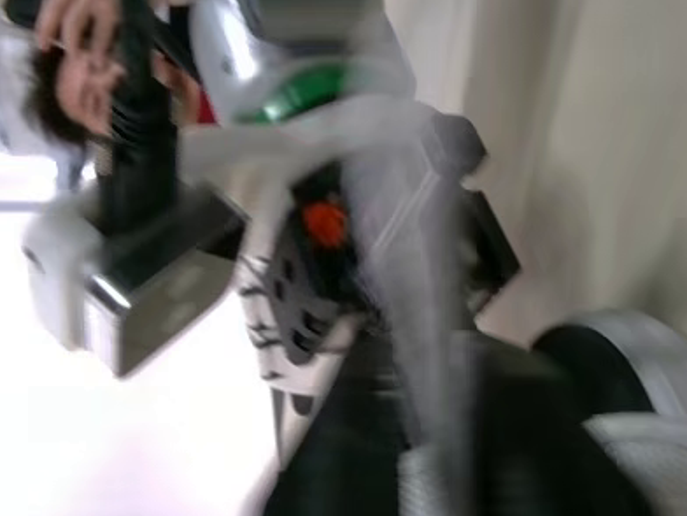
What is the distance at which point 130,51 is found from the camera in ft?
0.452

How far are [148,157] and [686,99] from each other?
112 mm

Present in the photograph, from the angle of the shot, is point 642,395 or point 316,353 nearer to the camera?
point 642,395

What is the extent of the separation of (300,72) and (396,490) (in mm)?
157

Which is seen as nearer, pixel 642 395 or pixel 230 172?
pixel 642 395

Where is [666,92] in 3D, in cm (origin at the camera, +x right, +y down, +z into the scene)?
(7.0, -3.6, 14.8)

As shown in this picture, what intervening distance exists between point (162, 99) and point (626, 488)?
11.5 centimetres

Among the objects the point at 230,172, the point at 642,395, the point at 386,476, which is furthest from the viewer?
the point at 230,172

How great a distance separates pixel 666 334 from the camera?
136 millimetres

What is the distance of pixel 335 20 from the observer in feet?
0.689

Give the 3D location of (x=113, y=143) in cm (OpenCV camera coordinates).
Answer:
(-4.7, -2.3, 14.5)

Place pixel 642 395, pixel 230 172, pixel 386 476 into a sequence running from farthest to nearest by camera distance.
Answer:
1. pixel 230 172
2. pixel 642 395
3. pixel 386 476

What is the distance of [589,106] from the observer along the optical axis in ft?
0.590

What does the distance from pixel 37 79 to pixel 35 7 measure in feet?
1.045

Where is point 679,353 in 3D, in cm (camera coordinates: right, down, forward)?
(6.6, 1.9, 13.1)

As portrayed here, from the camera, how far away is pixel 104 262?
0.147m

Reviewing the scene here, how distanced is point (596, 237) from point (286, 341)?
0.287 feet

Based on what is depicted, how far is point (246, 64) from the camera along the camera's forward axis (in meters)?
0.204

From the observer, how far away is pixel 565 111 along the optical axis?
19.2 centimetres

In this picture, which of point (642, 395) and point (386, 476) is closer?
point (386, 476)

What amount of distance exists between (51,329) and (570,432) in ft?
0.429

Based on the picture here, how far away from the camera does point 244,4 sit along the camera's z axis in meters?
0.204

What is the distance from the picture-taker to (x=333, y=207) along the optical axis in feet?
0.561
